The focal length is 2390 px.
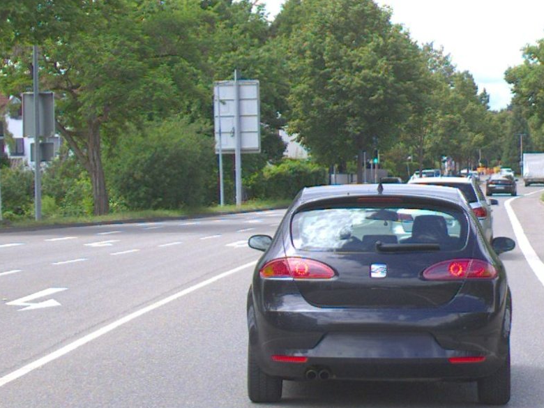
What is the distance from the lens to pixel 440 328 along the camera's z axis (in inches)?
570

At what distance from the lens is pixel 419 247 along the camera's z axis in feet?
51.0

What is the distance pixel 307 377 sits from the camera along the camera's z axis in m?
14.7

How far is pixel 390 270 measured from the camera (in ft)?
47.8

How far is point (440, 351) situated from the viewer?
46.5 ft

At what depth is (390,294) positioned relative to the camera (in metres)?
14.5

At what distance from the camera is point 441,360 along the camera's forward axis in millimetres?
14426

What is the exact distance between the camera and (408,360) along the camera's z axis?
47.4 feet
